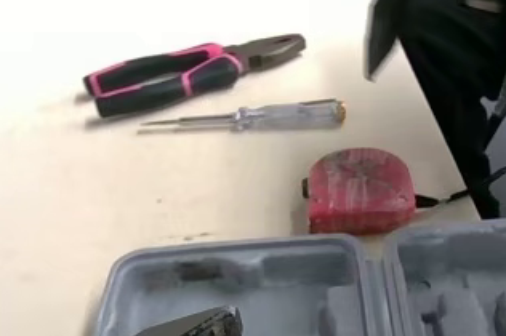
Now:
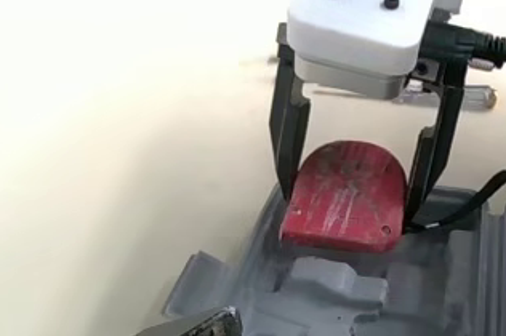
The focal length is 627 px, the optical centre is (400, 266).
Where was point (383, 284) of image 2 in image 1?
out of view
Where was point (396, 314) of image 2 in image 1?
out of view
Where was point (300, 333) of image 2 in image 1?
out of view
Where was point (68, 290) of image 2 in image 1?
out of view
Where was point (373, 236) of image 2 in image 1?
hidden
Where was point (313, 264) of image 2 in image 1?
out of view
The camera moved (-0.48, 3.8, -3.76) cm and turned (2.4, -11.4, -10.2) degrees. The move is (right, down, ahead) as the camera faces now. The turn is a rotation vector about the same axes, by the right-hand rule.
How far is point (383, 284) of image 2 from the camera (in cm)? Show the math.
Same point in image 1: out of view, so can't triangulate
Depth by eye ≈ 28.8 cm
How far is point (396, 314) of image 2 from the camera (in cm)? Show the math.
Same point in image 1: out of view, so can't triangulate
Depth by eye ≈ 28.0 cm
